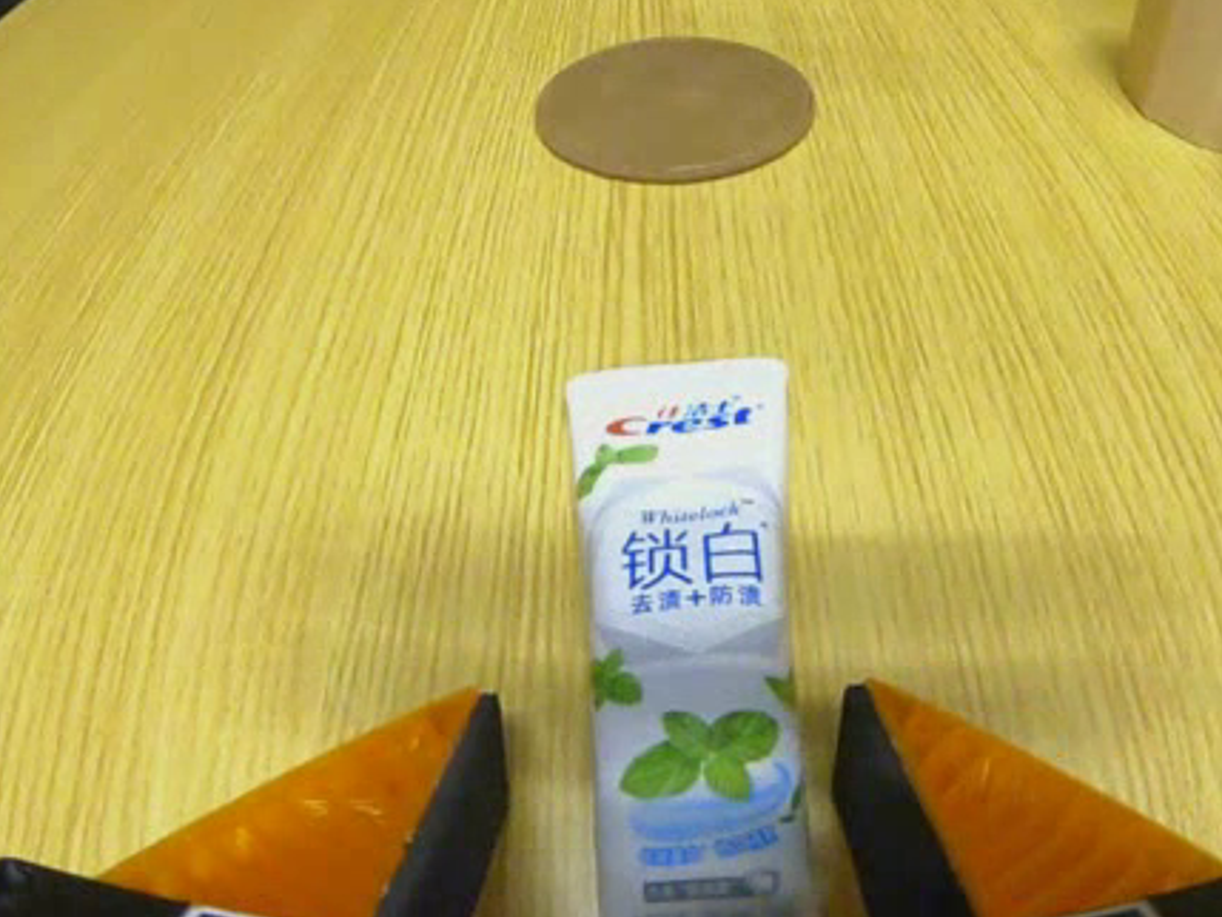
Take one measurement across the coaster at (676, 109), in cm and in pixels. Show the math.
Actual span ≈ 9.3 cm
Edges: (536, 111), (816, 111)
Apparent span = 816 − 536 = 280 px
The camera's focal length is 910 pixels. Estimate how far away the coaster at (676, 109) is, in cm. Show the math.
Distance from the camera = focal length × actual span ÷ apparent span = 910 × 9.3 ÷ 280 = 30.2 cm
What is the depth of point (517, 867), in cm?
13.1
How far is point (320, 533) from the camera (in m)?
0.180
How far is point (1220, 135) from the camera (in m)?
0.258
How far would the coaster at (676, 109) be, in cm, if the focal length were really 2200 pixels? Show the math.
Distance from the camera = focal length × actual span ÷ apparent span = 2200 × 9.3 ÷ 280 = 73.1 cm
